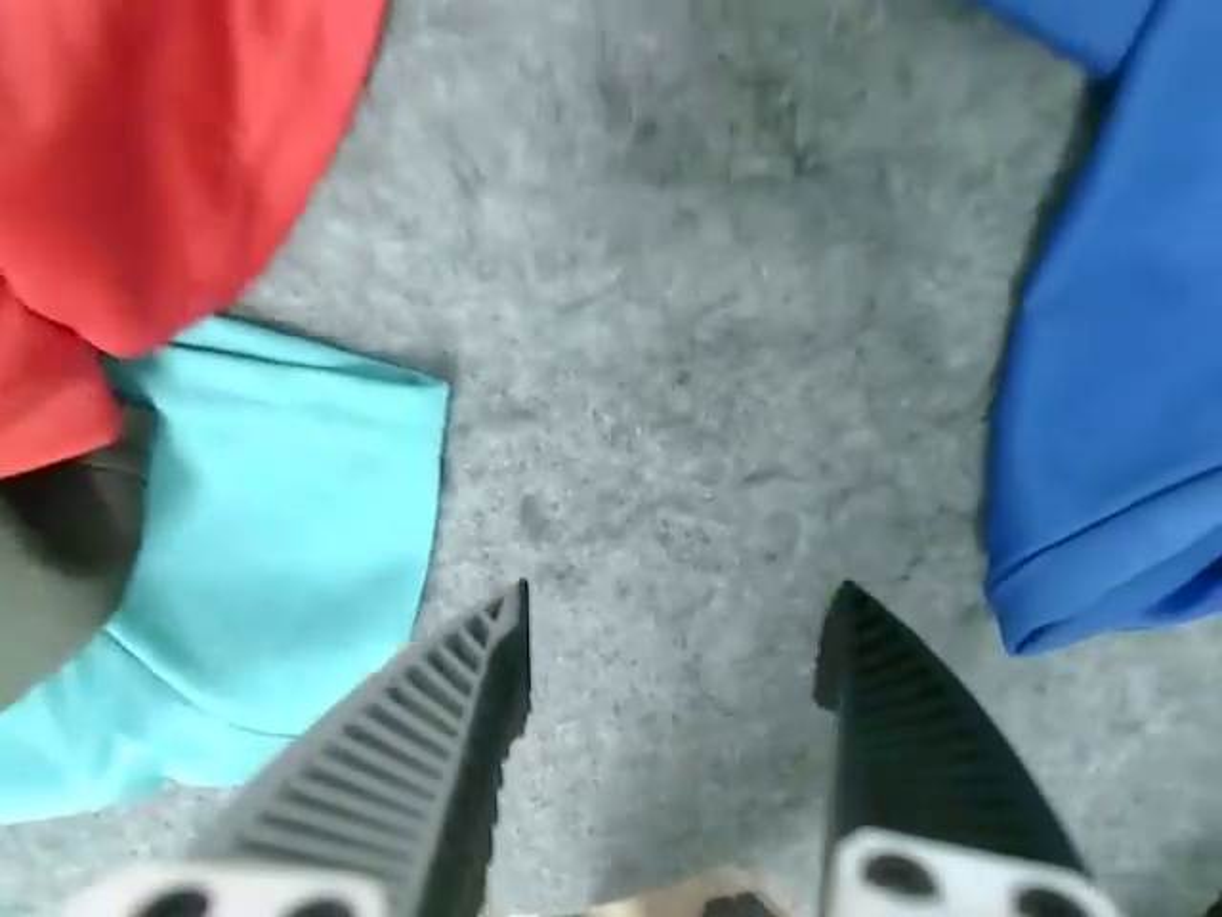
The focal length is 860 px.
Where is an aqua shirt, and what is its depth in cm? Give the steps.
Pixel: (251, 575)
Edges: (168, 781), (320, 342)
Apparent size = √((320 - 168)² + (781 - 342)²) = 465 px
True size ≈ 11.8 cm
Depth = focal length · true size / apparent size = 860 · 11.8 / 465 = 21.8 cm
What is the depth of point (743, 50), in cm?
19.1
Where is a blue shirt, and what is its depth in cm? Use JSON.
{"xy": [1108, 383], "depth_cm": 21.0}
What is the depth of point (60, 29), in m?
0.129
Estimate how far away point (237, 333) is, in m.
0.202
